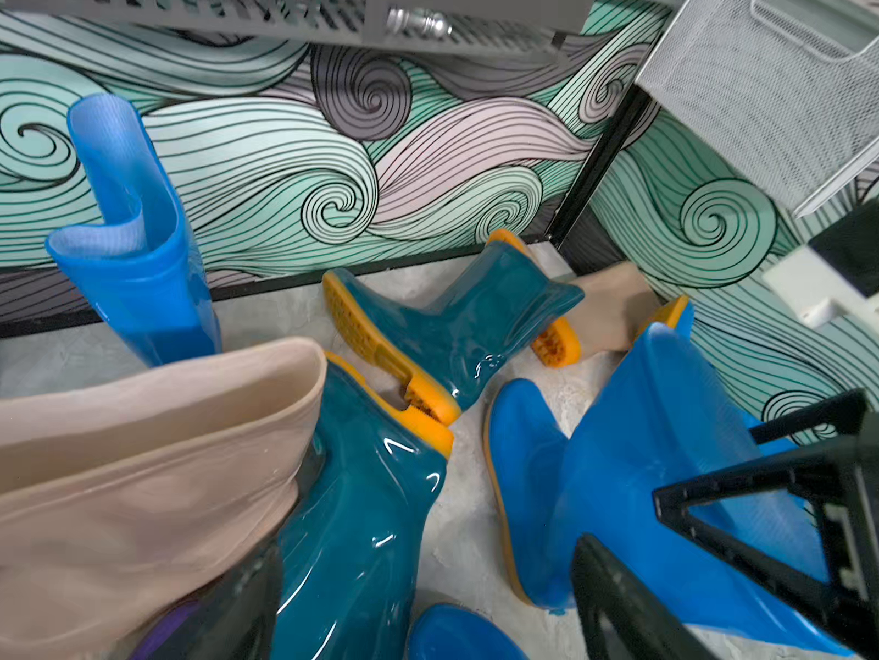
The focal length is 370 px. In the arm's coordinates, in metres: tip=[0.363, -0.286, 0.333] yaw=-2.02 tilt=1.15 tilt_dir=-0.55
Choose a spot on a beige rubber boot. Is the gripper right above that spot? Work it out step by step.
Beige rubber boot: pixel (114, 489)
Spot straight below the gripper: (356, 618)
Error right in the image: about -0.115 m
Error up in the image: about 0.028 m
Image right, in the arm's axes = (cos(yaw), sin(yaw)) = (cos(-2.02), sin(-2.02)) = (-0.434, -0.901)
Image up, in the arm's axes = (-sin(yaw), cos(yaw)) = (0.901, -0.434)
Move = error right * image right + error up * image up = -0.115 * (-0.434, -0.901) + 0.028 * (0.901, -0.434) = (0.075, 0.091) m
Goal = tip + move = (0.363, -0.286) + (0.075, 0.091) = (0.438, -0.195) m
Distance to move = sqrt(0.075^2 + 0.091^2) = 0.118 m
Lined up (within 0.02 m)? 0.118 >= 0.02, so no
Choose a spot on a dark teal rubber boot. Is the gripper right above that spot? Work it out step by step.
Dark teal rubber boot: pixel (349, 542)
Spot straight below the gripper: (356, 618)
Error right in the image: about -0.013 m
Error up in the image: about 0.049 m
Image right, in the arm's axes = (cos(yaw), sin(yaw)) = (cos(-2.02), sin(-2.02)) = (-0.434, -0.901)
Image up, in the arm's axes = (-sin(yaw), cos(yaw)) = (0.901, -0.434)
Move = error right * image right + error up * image up = -0.013 * (-0.434, -0.901) + 0.049 * (0.901, -0.434) = (0.050, -0.010) m
Goal = tip + move = (0.363, -0.286) + (0.050, -0.010) = (0.413, -0.296) m
Distance to move = sqrt(0.050^2 + (-0.010)^2) = 0.051 m
Lined up (within 0.02 m)? 0.051 >= 0.02, so no
